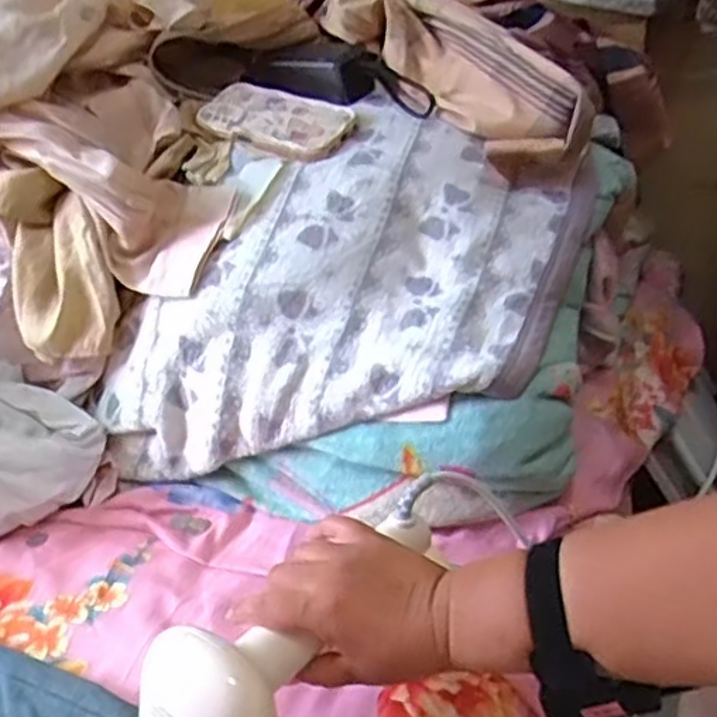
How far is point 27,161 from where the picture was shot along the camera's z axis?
78.7cm

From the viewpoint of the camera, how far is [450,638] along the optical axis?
1.522ft

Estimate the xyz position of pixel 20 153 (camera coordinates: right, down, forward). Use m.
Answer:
(-0.324, -0.194, 0.779)

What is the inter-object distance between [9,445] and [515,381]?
44.1 cm

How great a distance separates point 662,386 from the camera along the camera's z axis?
964 millimetres

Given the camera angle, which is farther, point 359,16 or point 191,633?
point 359,16

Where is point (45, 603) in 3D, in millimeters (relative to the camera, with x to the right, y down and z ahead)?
(-251, 198, 629)

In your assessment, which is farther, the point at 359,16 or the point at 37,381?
the point at 359,16

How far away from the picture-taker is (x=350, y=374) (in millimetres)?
659

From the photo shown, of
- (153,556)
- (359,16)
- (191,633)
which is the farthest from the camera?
(359,16)

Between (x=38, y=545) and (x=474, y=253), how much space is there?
1.526 ft

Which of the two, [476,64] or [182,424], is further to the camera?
[476,64]

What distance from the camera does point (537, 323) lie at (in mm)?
675

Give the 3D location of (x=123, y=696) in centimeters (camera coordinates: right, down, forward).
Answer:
(-16.5, 23.7, 54.3)

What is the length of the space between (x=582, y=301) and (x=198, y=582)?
1.421 feet

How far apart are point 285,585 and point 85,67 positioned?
2.107ft

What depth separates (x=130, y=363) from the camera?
0.758 meters

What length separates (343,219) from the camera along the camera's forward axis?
742mm

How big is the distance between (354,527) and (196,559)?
19.9cm

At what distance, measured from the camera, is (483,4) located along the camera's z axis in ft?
3.242

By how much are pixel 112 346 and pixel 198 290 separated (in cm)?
11.2

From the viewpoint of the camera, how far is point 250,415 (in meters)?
0.695

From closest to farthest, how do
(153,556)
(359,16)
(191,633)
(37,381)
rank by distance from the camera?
(191,633)
(153,556)
(37,381)
(359,16)
